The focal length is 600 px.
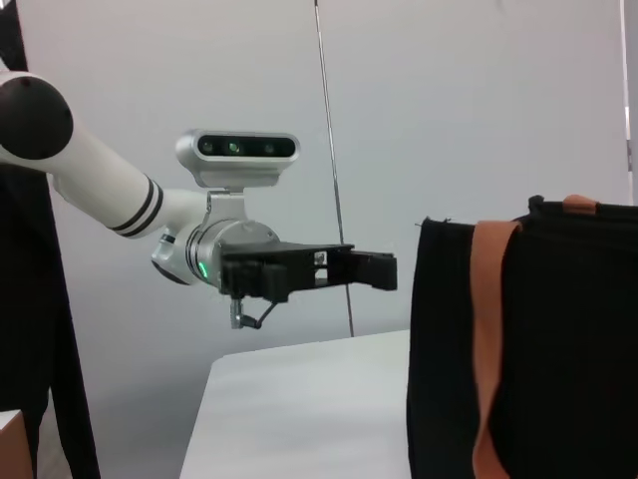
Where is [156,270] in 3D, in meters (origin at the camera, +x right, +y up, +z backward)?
(-0.233, -0.041, -0.830)

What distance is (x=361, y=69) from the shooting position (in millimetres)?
812

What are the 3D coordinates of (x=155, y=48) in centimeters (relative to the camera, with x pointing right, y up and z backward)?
(-22.2, 25.0, -79.1)

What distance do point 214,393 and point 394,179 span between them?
14.59 inches

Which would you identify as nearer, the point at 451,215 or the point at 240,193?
the point at 240,193

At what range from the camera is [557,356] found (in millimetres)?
346

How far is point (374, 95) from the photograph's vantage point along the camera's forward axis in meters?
0.818

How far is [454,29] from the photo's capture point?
32.02 inches

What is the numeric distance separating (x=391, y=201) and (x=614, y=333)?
529 mm

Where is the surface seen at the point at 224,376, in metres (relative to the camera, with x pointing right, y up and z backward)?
(-0.125, -0.168, -0.747)

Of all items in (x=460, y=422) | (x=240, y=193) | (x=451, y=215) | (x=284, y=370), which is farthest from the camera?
(x=451, y=215)

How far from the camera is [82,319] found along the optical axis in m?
0.834

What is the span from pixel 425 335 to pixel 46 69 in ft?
2.074

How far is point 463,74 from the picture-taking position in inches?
32.39

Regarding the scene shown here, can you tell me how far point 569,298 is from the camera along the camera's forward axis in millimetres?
342

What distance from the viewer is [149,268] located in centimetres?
83.0

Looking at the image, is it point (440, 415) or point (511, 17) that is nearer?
point (440, 415)

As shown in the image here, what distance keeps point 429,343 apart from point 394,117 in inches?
18.53

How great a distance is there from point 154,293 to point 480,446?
57.3 centimetres

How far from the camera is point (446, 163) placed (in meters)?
0.838

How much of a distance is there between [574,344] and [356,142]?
53.2 cm

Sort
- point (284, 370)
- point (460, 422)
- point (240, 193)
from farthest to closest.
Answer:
point (284, 370), point (240, 193), point (460, 422)

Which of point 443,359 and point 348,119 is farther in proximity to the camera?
point 348,119
